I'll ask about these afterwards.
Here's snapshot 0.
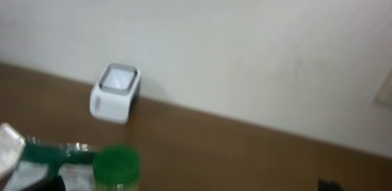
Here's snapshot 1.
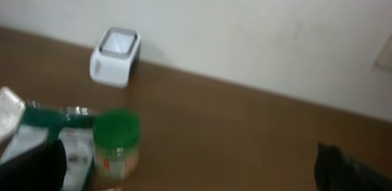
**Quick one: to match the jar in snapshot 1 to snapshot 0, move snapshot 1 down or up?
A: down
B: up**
A: down

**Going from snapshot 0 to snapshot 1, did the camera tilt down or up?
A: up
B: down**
B: down

